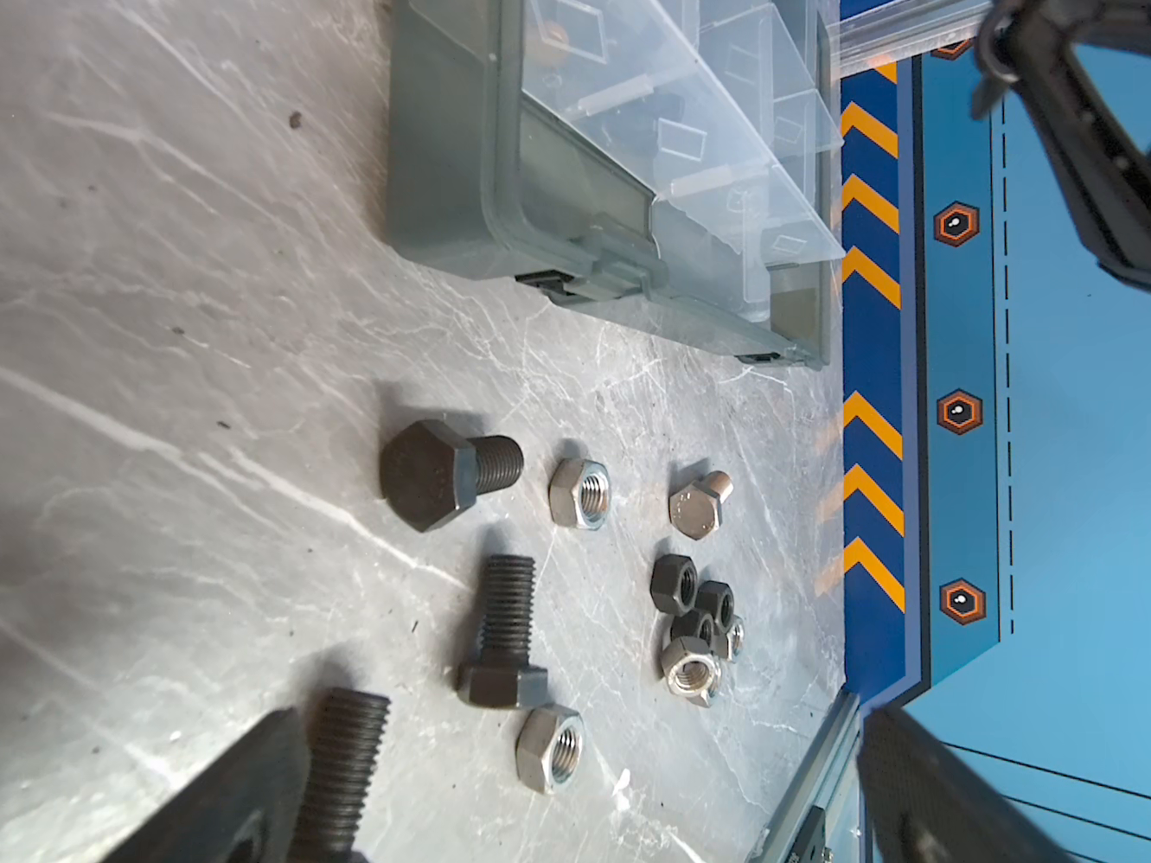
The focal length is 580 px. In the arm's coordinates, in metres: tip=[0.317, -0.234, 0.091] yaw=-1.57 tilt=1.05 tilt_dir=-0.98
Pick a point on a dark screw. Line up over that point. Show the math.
Dark screw: pixel (500, 681)
Spot straight below the gripper: (308, 650)
Gap right in the picture: about 0.046 m
Gap up in the picture: about -0.018 m
Picture right, in the arm's axes = (cos(yaw), sin(yaw)) = (cos(-1.57), sin(-1.57)) = (0.001, -1.000)
Picture up, in the arm's axes = (-sin(yaw), cos(yaw)) = (1.000, 0.001)
Move = gap right * picture right + gap up * picture up = 0.046 * (0.001, -1.000) + (-0.018) * (1.000, 0.001) = (-0.018, -0.046) m
Target = tip + move = (0.317, -0.234) + (-0.018, -0.046) = (0.299, -0.280) m
Length of the move = sqrt((-0.018)^2 + (-0.046)^2) = 0.049 m
Lined up before the move (within 0.02 m)? 0.049 >= 0.02, so no
